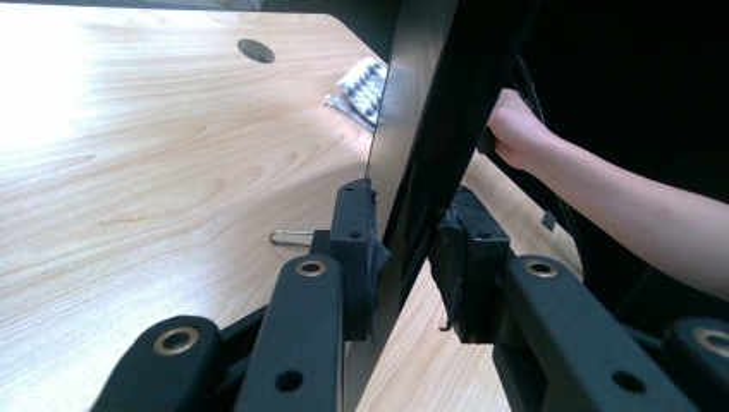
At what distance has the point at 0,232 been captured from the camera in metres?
0.221

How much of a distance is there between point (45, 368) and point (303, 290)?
8.31 inches

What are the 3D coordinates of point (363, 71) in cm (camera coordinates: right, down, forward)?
(-0.1, -20.2, 55.8)

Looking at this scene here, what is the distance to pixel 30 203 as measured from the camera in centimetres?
23.8

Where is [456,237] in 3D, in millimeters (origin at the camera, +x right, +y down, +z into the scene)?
(21, 7, 85)

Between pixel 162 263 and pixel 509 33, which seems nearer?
pixel 509 33

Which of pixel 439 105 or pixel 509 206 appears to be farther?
pixel 509 206

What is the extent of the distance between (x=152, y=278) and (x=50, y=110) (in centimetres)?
16.3

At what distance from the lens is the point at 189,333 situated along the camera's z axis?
6.1 centimetres

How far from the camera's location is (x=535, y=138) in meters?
0.461

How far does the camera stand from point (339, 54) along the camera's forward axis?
1.919 ft

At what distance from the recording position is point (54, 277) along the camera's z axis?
0.721ft

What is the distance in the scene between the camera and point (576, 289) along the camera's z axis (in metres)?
0.067

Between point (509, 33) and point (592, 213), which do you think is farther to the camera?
point (592, 213)

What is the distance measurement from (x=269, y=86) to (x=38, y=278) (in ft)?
0.991

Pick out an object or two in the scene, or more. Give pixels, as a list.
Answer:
- dark board (413, 129)

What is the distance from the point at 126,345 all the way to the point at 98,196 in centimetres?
11.1

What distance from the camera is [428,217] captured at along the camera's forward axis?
88 millimetres
